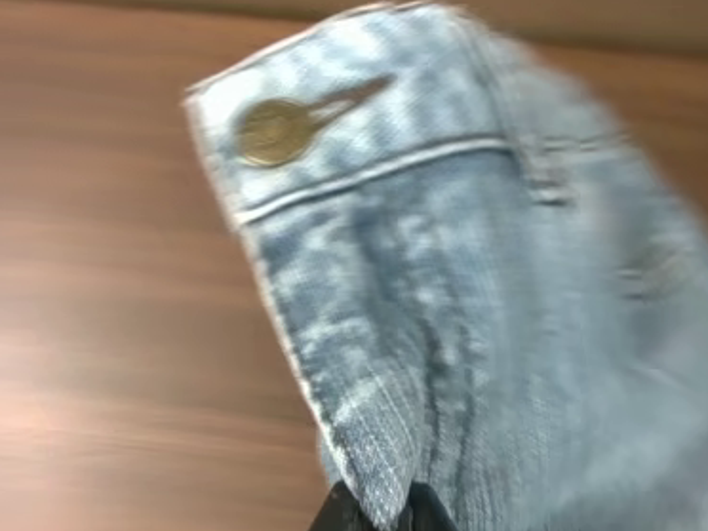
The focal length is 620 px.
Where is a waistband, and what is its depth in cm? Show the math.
Position in the image: (455, 92)
Opposite edges: (192, 125), (583, 93)
Size in the image = √((583 − 192)² + (125 − 93)²) = 392 px
Real size ≈ 22.0 cm
Distance = focal length × real size ÷ size in the image = 620 × 22.0 ÷ 392 = 34.8 cm
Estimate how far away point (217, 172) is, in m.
0.332
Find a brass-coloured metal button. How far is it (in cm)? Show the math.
Position in the image: (276, 126)
Opposite edges: (236, 133), (313, 133)
Size in the image = 313 − 236 = 77 px
Real size ≈ 4.2 cm
Distance = focal length × real size ÷ size in the image = 620 × 4.2 ÷ 77 = 33.8 cm
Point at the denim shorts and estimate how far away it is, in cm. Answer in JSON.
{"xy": [695, 474], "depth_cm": 28.4}
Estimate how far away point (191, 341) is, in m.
0.310
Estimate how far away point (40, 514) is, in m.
0.287
